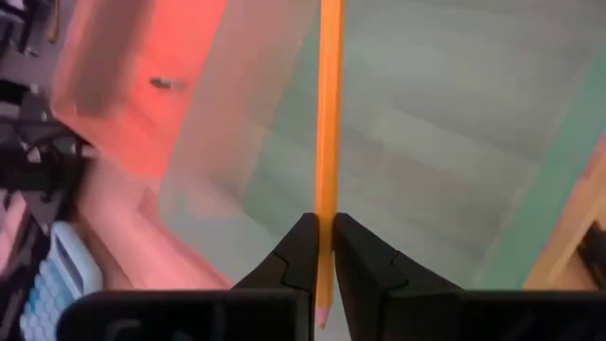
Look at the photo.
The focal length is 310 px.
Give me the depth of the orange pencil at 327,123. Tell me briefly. The orange pencil at 327,123 sits about 0.103 m away.
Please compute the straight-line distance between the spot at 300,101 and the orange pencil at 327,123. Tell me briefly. That's roughly 0.139 m.
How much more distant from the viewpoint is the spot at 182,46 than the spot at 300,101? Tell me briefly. I'd say 0.091 m.
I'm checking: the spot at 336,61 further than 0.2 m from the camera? No
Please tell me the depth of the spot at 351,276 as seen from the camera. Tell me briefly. It's roughly 0.083 m from the lens.
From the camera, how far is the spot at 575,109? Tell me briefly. I'd say 0.148 m.
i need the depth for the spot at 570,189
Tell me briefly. Roughly 0.146 m from the viewpoint.
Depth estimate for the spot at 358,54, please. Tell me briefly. Its depth is about 0.215 m.
